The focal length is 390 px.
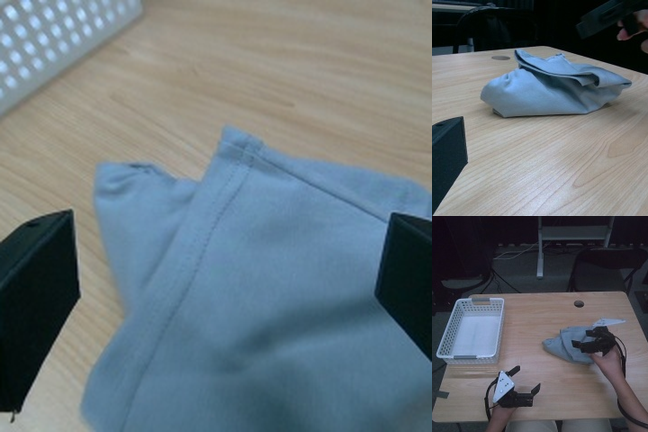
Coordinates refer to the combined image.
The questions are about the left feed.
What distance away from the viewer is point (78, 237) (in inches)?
9.58

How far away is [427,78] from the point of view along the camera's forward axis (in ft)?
0.952

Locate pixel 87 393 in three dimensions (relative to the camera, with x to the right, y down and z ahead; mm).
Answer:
(-63, 86, 184)

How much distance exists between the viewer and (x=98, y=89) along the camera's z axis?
34.0 cm

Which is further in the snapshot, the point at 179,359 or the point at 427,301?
the point at 179,359

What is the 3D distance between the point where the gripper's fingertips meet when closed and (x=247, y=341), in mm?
94

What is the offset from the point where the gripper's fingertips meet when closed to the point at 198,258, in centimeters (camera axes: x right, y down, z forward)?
(-1.0, 1.5, 10.4)

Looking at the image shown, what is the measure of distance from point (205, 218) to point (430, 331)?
0.511 ft

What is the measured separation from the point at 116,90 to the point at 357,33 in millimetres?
210

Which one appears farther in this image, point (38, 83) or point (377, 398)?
point (38, 83)

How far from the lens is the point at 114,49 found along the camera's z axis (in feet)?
1.234

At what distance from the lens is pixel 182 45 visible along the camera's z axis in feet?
1.191

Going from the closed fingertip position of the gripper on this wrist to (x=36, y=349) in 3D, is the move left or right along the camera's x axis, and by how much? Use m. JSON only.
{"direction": "left", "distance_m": 0.036}

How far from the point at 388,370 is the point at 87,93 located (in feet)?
1.003

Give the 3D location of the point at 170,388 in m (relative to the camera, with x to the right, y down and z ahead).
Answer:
(-0.022, 0.081, 0.181)

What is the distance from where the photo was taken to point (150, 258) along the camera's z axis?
8.68 inches

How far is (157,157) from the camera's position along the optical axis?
0.278 metres

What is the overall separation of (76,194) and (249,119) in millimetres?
135

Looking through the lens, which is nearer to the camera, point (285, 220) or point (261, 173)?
point (285, 220)

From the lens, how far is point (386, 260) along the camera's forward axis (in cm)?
9.8

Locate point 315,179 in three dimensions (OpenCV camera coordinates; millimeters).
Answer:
(59, -22, 238)

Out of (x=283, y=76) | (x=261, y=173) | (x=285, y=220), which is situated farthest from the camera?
(x=283, y=76)

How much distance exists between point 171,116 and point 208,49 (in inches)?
3.62

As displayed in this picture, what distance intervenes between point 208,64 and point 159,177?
0.138 meters

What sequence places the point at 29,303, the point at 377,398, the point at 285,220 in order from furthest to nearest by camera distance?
the point at 285,220 → the point at 377,398 → the point at 29,303

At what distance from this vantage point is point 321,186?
0.235 m

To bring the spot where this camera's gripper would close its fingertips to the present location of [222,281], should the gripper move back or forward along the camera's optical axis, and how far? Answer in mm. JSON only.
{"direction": "forward", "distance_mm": 96}
